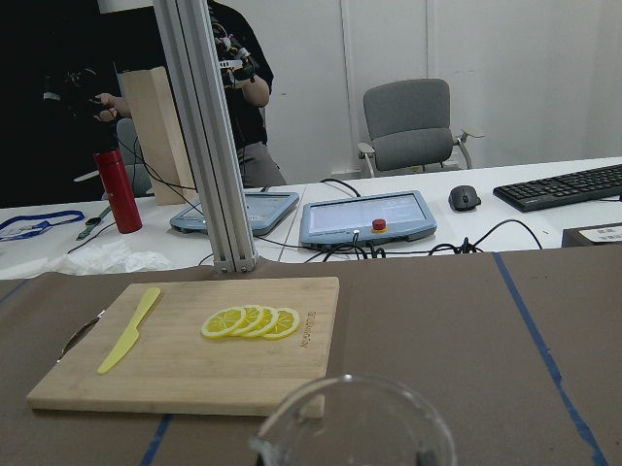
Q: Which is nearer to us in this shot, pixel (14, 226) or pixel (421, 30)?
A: Pixel (14, 226) is nearer the lens.
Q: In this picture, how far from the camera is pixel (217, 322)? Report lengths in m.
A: Estimated at 0.57 metres.
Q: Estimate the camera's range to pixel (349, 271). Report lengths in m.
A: It's 0.69 metres away.
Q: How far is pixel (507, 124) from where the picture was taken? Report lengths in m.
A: 2.47 metres.
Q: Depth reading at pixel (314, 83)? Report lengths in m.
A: Depth: 2.44 metres.
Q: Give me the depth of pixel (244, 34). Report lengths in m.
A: It's about 1.62 metres away.
